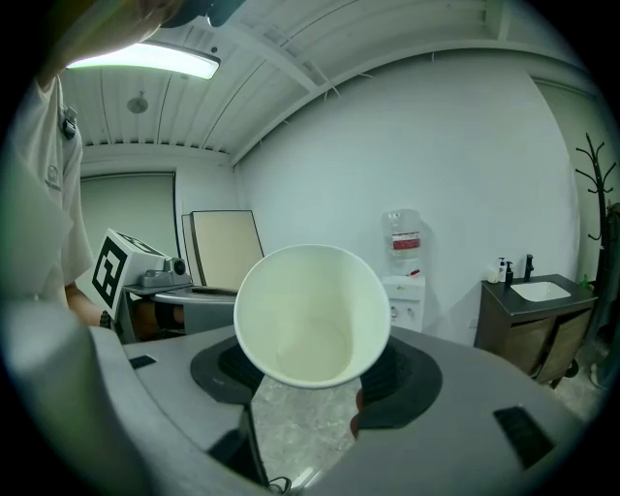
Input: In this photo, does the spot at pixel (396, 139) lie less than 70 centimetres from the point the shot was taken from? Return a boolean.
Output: False
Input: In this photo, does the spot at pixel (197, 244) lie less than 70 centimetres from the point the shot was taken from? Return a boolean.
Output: False
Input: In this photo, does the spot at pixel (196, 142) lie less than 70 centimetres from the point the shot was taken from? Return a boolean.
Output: False
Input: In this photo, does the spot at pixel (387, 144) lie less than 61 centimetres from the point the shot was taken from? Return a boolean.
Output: False
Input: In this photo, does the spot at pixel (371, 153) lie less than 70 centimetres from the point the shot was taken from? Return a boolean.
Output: False
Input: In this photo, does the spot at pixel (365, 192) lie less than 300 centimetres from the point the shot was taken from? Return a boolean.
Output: True
